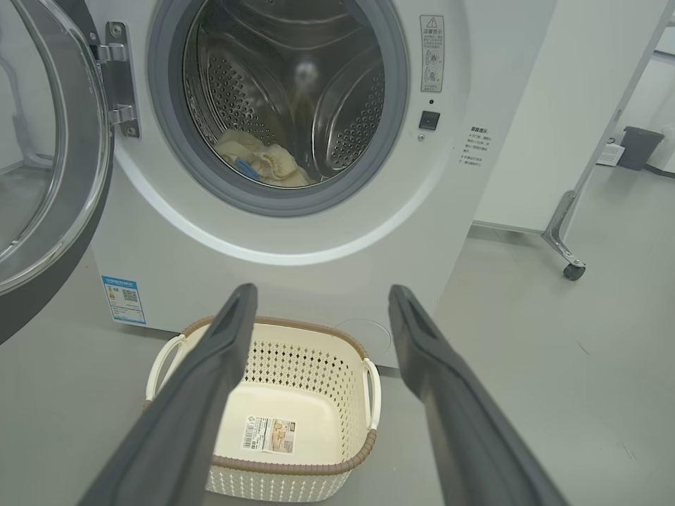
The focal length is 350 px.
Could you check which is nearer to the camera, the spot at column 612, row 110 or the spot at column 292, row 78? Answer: spot at column 292, row 78
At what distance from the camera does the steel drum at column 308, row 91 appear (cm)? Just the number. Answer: 75.0
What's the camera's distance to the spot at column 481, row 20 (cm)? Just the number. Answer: 36.1
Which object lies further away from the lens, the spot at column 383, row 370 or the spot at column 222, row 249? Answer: spot at column 383, row 370
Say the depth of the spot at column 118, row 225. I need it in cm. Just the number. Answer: 51.5
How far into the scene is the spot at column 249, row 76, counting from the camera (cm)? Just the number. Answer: 73.5
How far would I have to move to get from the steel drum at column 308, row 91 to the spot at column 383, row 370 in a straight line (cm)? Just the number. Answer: 61.1
